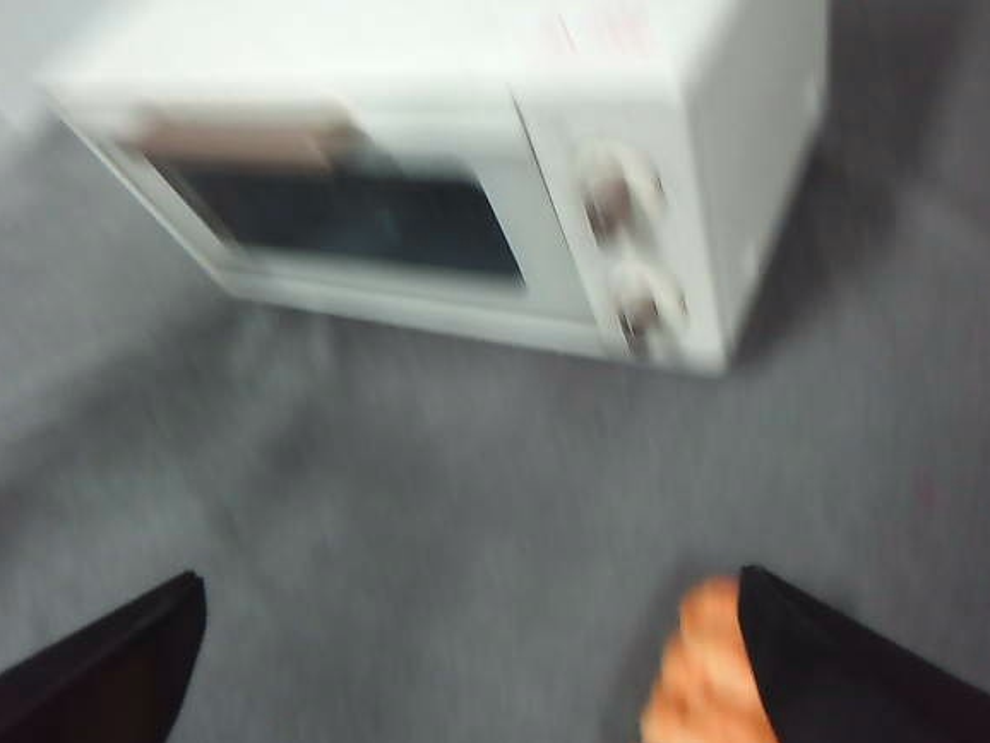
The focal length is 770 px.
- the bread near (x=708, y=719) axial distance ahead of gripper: 123 millimetres.
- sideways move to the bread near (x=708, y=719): 87 millimetres to the right.
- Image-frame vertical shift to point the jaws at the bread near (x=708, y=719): Down.
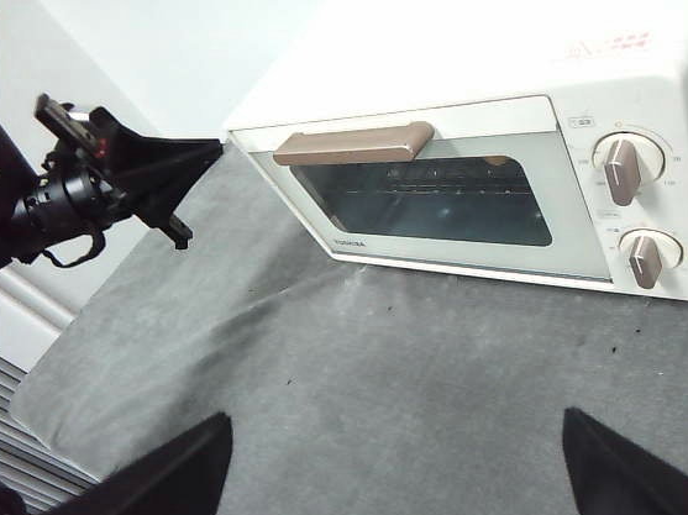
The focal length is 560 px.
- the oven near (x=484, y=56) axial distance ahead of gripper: 259 millimetres.
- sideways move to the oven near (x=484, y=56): 52 millimetres to the right.
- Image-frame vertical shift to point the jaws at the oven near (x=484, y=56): Up.
